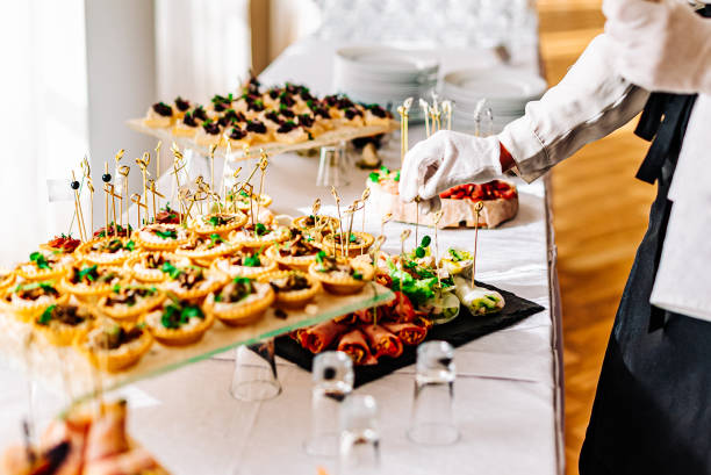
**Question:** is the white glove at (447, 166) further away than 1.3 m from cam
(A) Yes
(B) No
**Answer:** (A)

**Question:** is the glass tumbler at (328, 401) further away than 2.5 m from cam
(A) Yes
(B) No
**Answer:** (B)

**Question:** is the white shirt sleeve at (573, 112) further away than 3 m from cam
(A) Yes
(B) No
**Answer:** (B)

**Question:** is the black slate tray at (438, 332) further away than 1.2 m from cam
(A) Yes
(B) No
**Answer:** (A)

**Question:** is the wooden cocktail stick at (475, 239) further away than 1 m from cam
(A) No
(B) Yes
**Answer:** (B)

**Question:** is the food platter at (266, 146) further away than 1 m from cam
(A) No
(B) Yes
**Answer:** (B)

